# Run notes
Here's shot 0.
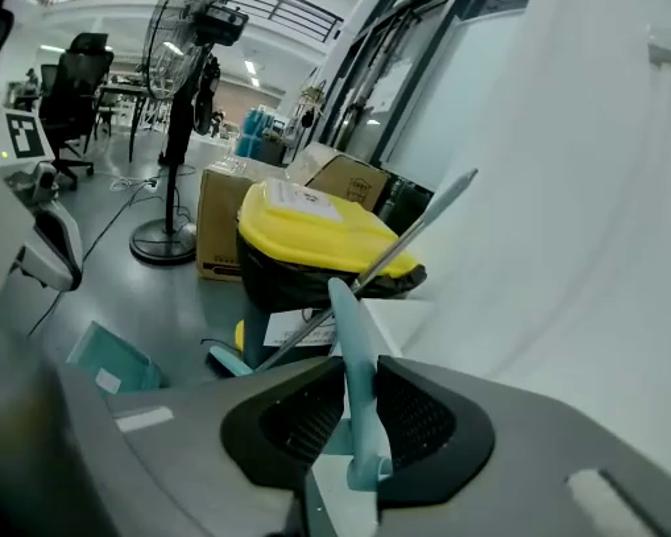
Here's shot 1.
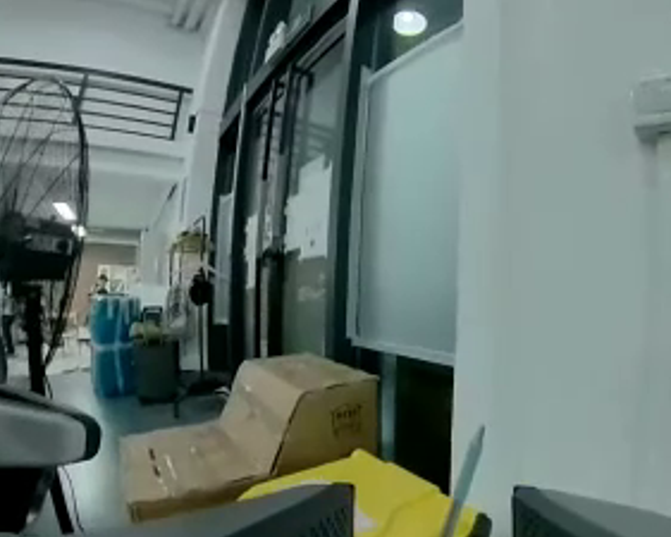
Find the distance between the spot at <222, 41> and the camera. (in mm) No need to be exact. 3772
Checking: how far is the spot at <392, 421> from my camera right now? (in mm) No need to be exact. 1514
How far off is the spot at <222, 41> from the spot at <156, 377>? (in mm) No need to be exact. 3408
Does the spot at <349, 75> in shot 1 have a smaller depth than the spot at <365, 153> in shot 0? No.
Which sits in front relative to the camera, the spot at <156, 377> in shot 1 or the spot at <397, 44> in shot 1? spot at <397, 44> in shot 1
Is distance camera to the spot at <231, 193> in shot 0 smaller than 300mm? No.
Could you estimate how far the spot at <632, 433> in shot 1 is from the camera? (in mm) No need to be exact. 350
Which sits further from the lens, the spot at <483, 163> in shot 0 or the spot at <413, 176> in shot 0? spot at <413, 176> in shot 0
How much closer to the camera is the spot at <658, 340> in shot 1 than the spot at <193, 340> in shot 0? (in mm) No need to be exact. 283
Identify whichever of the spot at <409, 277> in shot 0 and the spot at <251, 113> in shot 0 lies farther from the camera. spot at <251, 113> in shot 0
